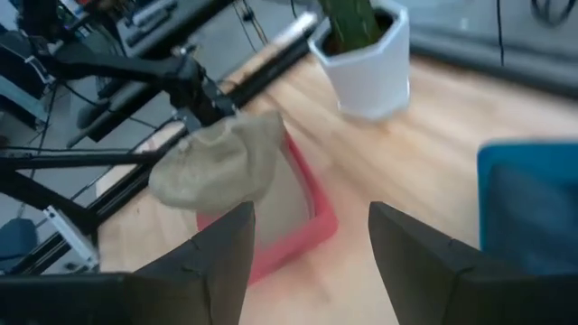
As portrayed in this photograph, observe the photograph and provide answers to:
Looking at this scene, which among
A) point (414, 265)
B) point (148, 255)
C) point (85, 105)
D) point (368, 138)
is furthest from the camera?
point (85, 105)

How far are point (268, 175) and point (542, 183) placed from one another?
0.29 metres

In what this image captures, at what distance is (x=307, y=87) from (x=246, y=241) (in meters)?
0.59

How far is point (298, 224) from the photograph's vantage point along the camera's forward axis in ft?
1.31

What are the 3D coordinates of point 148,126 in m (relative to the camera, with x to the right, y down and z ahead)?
(-0.404, -0.110, 0.854)

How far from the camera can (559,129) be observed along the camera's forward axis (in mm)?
360

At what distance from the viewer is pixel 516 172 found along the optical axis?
299mm

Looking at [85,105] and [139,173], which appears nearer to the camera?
[139,173]

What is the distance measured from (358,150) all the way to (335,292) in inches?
8.70

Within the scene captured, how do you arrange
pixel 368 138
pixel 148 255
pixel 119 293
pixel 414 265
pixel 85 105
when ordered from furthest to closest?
pixel 85 105 → pixel 148 255 → pixel 368 138 → pixel 414 265 → pixel 119 293

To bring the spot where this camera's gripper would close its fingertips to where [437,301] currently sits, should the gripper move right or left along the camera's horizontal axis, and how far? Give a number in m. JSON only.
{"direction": "right", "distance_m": 0.024}

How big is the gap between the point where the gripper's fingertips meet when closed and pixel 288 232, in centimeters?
29.3

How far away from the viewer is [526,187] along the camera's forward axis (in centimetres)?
28.4

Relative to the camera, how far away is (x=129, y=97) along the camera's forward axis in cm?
90.6

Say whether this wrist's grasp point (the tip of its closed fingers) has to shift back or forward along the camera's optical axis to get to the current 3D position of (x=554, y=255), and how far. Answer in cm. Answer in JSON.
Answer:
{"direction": "forward", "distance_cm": 13.9}

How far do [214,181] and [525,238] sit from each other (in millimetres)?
329

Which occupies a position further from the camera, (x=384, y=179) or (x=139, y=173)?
(x=139, y=173)

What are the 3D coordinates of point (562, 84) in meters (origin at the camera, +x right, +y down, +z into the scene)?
(0.356, -0.104, 0.376)

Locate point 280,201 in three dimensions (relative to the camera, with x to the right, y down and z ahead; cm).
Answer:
(-0.9, 5.0, 39.8)

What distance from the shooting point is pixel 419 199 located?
38.3cm

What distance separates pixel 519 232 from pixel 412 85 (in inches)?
12.34

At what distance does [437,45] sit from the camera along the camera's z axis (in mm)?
514

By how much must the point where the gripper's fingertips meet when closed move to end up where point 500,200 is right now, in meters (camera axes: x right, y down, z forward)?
(0.204, 0.018, 0.182)

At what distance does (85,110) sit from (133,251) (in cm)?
57.9

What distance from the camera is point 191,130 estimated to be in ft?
2.24

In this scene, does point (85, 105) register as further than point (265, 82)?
Yes

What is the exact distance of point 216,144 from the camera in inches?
14.95
